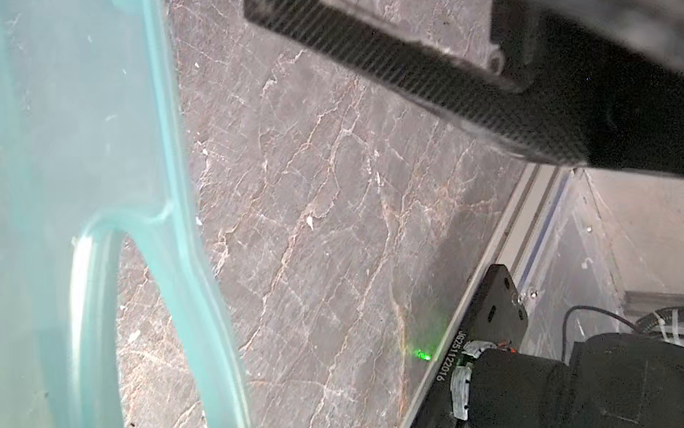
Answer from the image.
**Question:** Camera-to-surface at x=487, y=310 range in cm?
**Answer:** About 42 centimeters

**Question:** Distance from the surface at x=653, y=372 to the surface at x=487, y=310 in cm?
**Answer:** About 12 centimeters

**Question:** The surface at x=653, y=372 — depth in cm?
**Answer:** About 32 centimeters

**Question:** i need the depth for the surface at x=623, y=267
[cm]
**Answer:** About 66 centimeters

